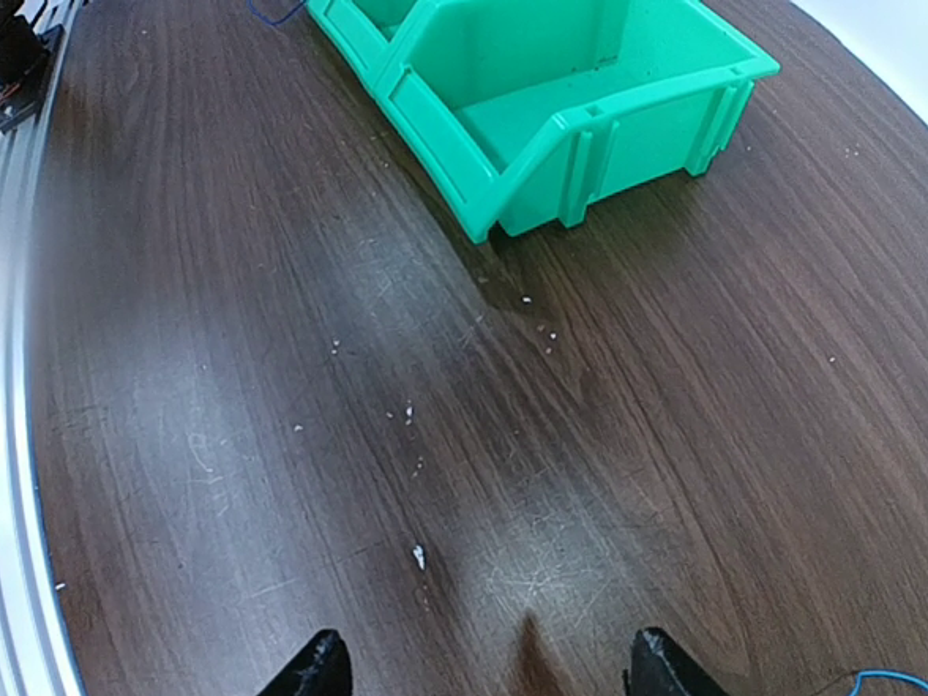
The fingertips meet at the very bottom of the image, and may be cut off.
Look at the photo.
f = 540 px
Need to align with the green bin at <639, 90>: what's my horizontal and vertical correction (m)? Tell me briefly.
Slide 0.065 metres to the right and 0.118 metres up.
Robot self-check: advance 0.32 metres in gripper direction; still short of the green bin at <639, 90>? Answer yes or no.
No
